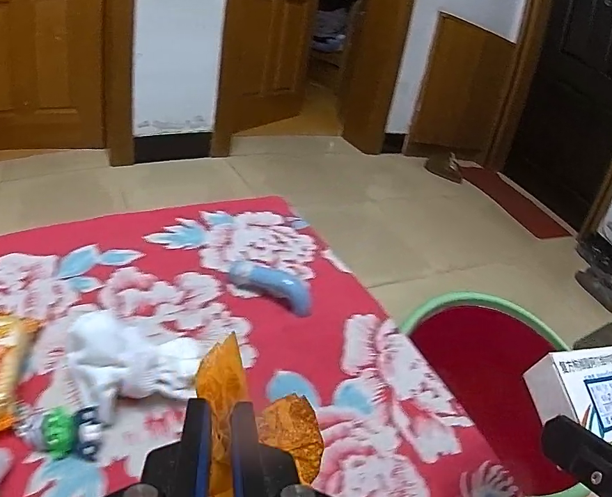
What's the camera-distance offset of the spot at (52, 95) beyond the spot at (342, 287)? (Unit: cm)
122.9 cm
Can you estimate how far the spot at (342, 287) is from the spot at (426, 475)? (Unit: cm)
18.1 cm
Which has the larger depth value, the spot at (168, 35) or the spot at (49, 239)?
The spot at (168, 35)
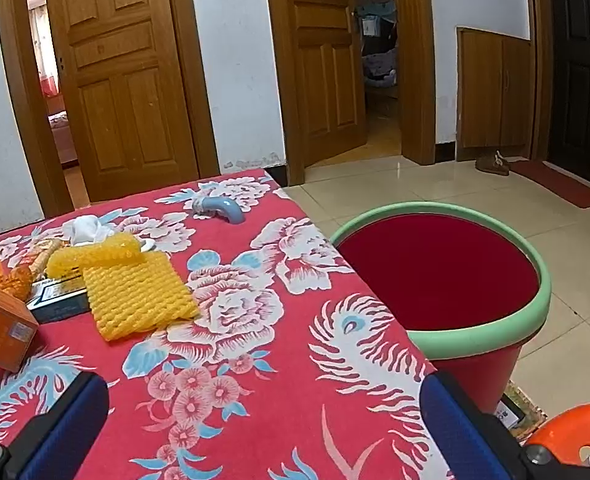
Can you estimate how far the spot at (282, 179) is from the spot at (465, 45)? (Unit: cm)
144.6 cm
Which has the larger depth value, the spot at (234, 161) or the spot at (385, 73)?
The spot at (385, 73)
